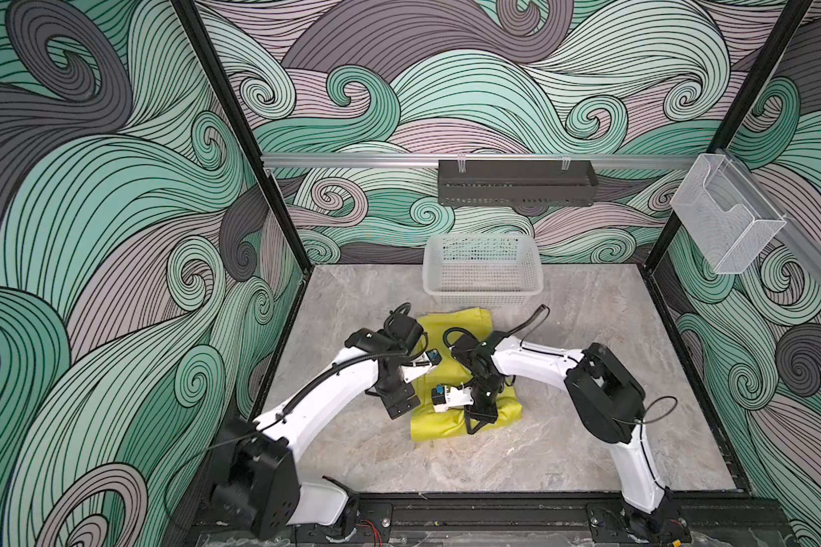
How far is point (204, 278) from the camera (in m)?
0.790
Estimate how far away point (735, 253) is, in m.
0.785
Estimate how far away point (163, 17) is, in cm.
68.9
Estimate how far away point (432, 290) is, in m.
1.045
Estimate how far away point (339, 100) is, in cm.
86.9
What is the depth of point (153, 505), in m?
0.658
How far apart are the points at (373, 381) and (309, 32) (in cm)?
74.4
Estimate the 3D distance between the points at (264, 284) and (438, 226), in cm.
53.8
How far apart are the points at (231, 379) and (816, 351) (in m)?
1.260
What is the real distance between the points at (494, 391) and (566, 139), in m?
0.669
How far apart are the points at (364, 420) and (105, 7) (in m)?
0.893
